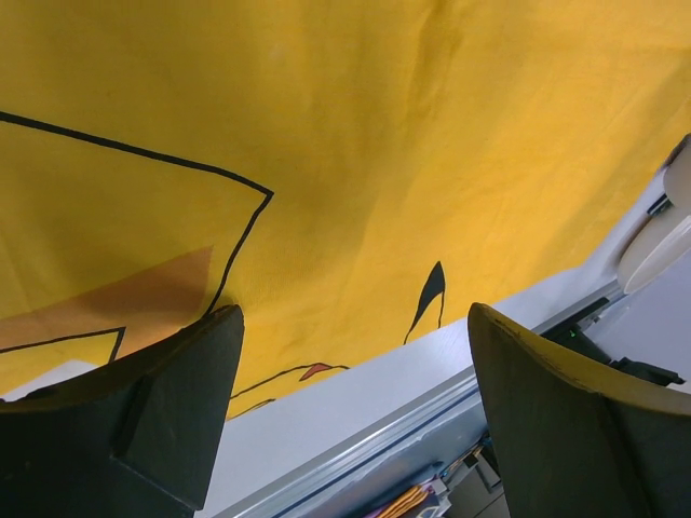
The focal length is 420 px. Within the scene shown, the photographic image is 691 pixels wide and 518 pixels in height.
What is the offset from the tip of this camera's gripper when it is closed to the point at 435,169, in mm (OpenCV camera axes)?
(33, -55, 19)

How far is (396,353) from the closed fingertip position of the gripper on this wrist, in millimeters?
156

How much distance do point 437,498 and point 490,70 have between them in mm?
832

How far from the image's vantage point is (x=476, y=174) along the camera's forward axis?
0.615ft

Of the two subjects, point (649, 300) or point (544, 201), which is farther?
point (649, 300)

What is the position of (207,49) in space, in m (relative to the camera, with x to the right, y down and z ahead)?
(-0.032, -0.047, 0.093)

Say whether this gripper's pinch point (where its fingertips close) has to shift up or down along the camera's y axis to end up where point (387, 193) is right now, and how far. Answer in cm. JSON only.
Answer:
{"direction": "up", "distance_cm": 4.4}

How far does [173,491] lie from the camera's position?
94 mm

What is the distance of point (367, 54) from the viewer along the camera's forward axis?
0.115 m

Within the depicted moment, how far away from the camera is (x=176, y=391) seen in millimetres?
96

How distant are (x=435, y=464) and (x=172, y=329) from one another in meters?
0.703

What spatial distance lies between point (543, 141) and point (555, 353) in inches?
5.43

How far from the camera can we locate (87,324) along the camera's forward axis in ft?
0.414

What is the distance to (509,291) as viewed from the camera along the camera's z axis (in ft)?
1.095

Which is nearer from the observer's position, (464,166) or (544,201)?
(464,166)

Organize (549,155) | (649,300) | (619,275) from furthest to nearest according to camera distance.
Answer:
(649,300) > (619,275) > (549,155)

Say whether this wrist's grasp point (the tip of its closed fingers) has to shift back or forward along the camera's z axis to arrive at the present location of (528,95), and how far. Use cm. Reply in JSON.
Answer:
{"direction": "forward", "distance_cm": 1.9}

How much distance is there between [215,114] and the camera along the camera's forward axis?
4.09 inches

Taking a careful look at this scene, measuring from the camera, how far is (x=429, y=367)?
363mm

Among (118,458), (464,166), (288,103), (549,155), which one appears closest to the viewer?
(118,458)

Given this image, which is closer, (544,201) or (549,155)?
(549,155)

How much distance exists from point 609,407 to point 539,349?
0.034 m

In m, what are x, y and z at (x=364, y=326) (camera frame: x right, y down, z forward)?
(0.007, 0.036, 0.231)

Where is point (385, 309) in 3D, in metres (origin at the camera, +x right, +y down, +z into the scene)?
(0.019, 0.027, 0.230)

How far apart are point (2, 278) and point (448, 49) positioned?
13.7cm

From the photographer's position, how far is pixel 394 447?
1.555 ft

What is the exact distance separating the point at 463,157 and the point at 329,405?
196 millimetres
